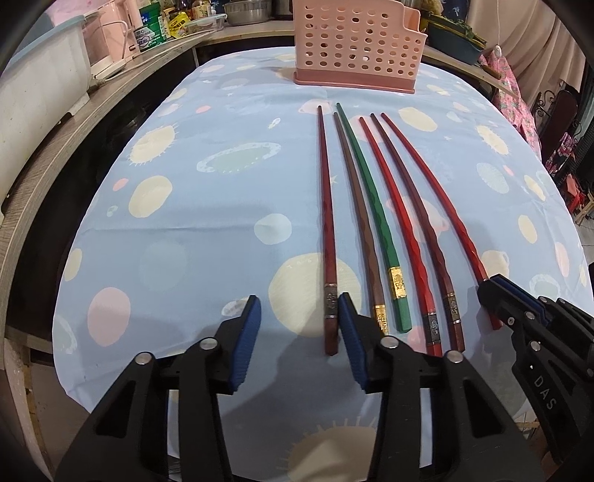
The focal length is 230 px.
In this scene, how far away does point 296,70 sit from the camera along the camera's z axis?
0.255 meters

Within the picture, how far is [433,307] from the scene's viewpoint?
0.119 meters

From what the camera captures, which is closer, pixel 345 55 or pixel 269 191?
pixel 269 191

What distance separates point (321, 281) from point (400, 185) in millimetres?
105

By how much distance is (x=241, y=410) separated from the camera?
0.315 feet

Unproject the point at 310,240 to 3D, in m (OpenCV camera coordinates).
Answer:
(0.008, 0.000, 0.147)

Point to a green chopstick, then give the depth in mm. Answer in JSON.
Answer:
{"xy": [378, 211], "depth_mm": 154}

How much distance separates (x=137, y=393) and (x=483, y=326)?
0.626 feet

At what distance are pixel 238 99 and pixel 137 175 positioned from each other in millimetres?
158

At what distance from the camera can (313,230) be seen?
0.495 ft

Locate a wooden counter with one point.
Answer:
(74, 122)

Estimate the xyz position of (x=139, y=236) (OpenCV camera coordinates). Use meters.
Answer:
(-0.127, -0.003, 0.150)

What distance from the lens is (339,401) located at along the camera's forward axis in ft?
0.324

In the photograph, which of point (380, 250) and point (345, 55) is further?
point (345, 55)

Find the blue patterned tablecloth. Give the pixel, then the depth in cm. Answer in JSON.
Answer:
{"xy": [193, 207], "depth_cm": 16.2}

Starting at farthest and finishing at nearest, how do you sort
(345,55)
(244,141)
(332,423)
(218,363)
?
(345,55) > (244,141) > (332,423) > (218,363)

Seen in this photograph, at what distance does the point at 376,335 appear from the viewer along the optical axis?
0.271 feet

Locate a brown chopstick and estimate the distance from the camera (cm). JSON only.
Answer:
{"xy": [360, 223], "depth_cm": 15.2}

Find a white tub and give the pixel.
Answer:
(37, 85)

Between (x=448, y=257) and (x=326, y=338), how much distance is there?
10.4cm

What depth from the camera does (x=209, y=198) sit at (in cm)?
16.6

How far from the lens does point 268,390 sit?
4.04 inches
